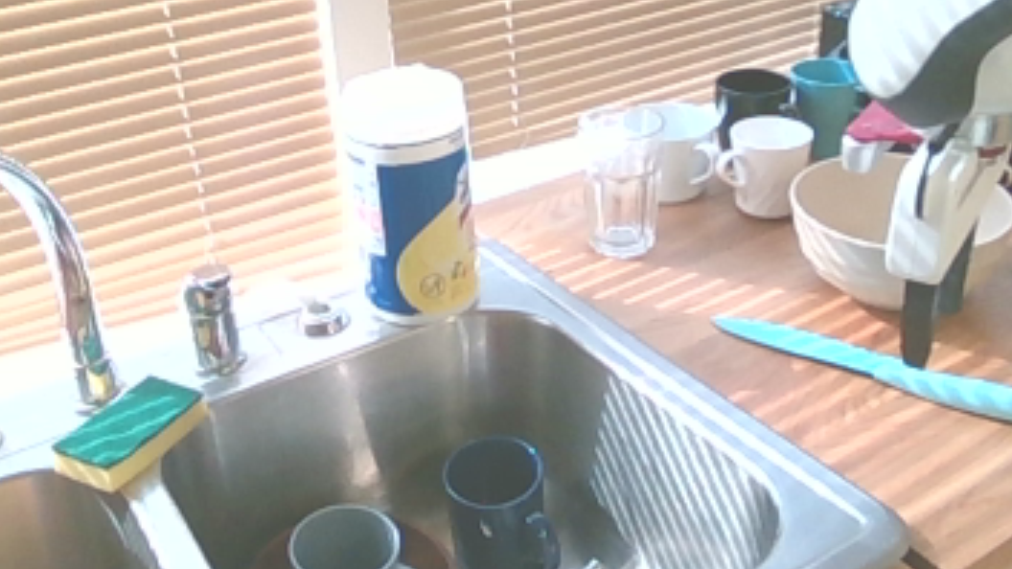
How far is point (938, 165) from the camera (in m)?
0.725
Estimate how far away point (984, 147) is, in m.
0.741
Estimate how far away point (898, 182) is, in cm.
72.5
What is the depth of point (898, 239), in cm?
73.0
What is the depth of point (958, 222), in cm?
75.0
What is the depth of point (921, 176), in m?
0.704
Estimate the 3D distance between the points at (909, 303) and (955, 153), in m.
0.114
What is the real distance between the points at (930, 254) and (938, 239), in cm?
1.1
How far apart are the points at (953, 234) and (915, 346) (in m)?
0.104
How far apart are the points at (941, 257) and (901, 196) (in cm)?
4.6
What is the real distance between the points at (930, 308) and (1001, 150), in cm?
11.7
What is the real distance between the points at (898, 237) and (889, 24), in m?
0.172
